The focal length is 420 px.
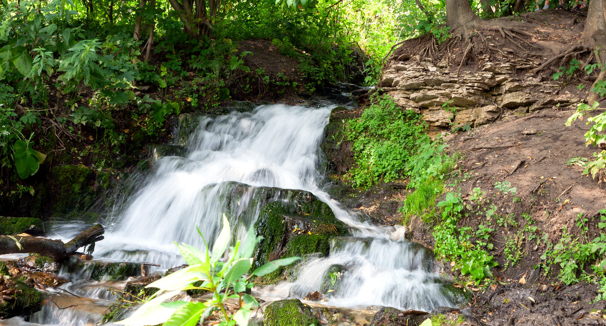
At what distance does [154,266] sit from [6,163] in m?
3.44

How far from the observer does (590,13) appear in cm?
716

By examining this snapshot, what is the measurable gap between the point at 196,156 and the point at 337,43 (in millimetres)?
6888

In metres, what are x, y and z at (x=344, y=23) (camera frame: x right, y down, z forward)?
(1.38, -4.61, 13.92)

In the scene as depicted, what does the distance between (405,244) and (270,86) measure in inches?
265

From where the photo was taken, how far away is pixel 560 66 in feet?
23.3

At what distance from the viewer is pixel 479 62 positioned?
765 centimetres

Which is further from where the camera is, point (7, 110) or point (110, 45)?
point (110, 45)

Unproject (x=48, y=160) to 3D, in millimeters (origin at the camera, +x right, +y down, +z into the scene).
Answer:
(-4590, -44, 7720)

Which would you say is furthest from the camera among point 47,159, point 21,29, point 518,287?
point 47,159

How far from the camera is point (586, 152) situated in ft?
17.8

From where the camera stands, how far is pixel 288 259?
1.33m

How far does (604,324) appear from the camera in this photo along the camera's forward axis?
3.75 m

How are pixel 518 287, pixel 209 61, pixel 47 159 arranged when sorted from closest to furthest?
pixel 518 287 → pixel 47 159 → pixel 209 61

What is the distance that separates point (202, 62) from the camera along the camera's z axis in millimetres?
10273

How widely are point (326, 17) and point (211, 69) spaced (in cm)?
371

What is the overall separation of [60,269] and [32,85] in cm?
358

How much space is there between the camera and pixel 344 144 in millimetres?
8293

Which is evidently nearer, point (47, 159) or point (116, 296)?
point (116, 296)

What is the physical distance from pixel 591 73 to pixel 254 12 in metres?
9.16

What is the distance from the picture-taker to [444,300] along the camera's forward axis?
4.58m

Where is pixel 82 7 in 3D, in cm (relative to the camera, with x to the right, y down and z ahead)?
(-611, -432, 1179)
